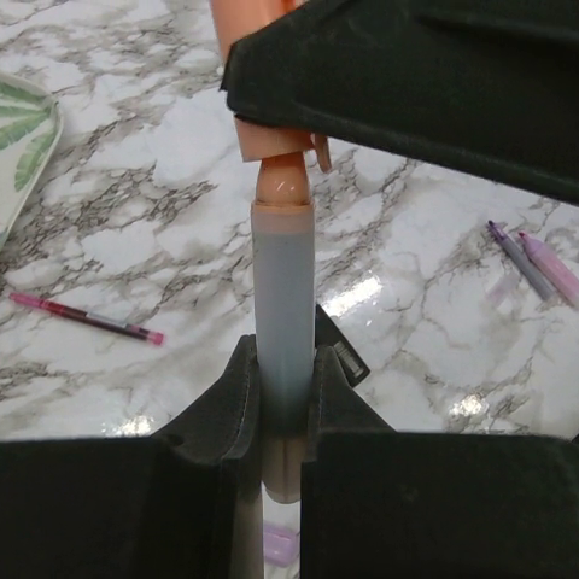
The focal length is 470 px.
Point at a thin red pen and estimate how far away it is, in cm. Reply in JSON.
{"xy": [87, 316], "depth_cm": 35.6}
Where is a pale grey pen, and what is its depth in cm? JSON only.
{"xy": [281, 291], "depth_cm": 10.7}
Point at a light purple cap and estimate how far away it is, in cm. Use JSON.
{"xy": [280, 544], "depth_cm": 34.4}
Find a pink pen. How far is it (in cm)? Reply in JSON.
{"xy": [555, 269], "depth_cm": 49.2}
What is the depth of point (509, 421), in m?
0.43
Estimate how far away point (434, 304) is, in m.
0.45
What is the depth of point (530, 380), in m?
0.45
